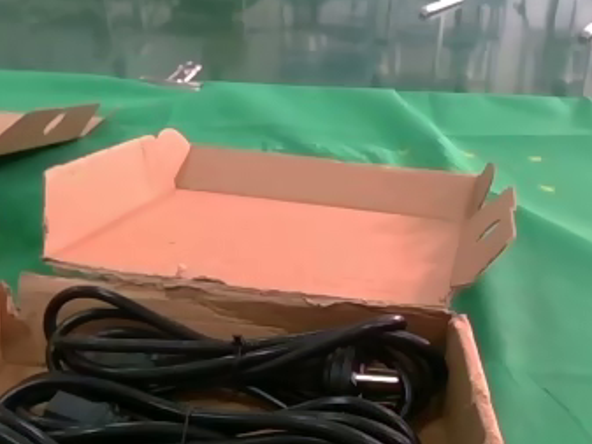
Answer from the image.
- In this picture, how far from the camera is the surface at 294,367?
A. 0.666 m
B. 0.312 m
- B.
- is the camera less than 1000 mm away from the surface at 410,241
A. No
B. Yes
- B.
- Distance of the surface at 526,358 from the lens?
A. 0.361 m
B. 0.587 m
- A.
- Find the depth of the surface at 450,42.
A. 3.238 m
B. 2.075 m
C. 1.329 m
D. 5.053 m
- A.
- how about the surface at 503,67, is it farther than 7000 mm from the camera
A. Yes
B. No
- B.
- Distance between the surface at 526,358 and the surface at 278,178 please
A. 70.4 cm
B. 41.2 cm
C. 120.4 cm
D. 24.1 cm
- D.
